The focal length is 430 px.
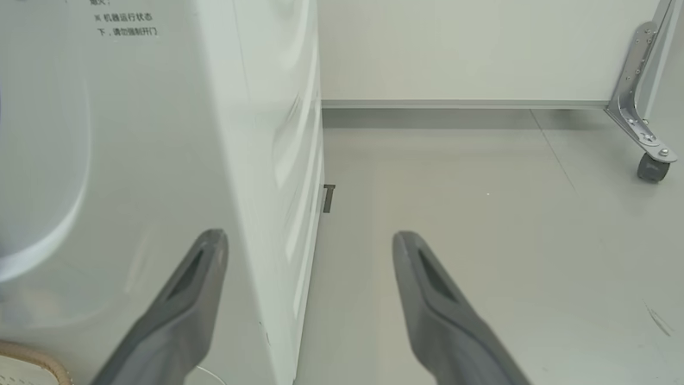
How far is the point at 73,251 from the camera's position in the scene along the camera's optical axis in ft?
0.924

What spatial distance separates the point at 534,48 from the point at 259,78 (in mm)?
730

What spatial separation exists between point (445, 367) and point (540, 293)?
608mm

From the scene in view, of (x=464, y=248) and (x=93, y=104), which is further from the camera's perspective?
(x=464, y=248)

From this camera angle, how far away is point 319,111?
0.641 m

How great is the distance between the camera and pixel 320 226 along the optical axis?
72.4 cm

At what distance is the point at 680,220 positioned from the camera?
742 millimetres

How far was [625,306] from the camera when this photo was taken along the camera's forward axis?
0.604 meters

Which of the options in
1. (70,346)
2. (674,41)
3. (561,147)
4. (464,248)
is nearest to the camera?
(70,346)

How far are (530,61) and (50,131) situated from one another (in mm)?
855

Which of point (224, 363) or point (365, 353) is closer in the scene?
point (224, 363)

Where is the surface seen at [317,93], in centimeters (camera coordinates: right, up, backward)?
(-3.5, 14.1, -61.2)

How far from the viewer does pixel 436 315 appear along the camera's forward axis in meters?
0.082

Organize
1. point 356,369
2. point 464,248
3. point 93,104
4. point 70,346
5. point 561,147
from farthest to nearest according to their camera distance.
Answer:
point 561,147
point 464,248
point 356,369
point 70,346
point 93,104

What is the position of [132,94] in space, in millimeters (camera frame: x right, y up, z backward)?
(-106, 50, -206)

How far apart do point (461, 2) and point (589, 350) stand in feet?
1.963

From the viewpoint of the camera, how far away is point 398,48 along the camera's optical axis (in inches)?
33.27

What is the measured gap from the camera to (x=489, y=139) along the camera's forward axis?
95.1cm

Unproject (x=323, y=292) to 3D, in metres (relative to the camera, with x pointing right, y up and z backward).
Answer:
(-0.026, -0.145, -0.613)

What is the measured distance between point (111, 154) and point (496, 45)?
79.2cm

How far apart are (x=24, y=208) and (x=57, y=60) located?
0.135m

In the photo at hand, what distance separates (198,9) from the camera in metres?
0.184

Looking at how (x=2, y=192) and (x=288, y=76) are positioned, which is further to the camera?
(x=288, y=76)
